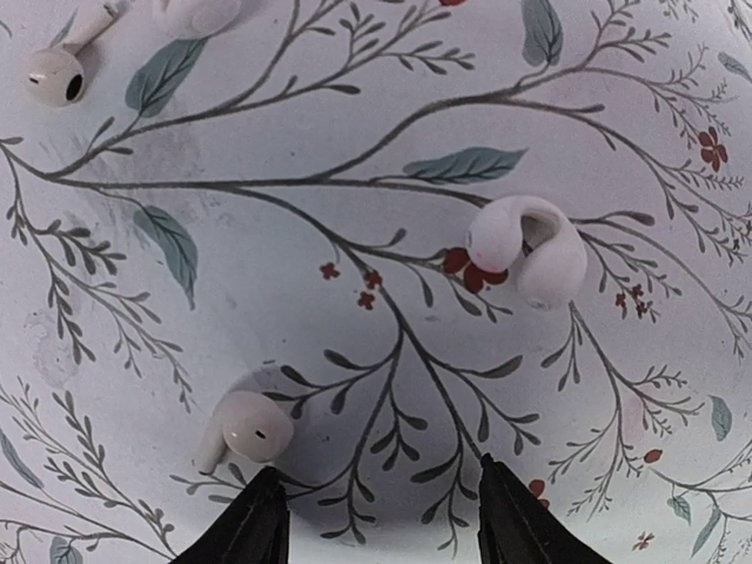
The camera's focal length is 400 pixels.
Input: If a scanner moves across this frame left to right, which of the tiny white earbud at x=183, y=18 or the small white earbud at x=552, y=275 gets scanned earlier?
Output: the tiny white earbud
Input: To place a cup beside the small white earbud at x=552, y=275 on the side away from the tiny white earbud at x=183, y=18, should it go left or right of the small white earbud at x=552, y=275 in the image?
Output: right
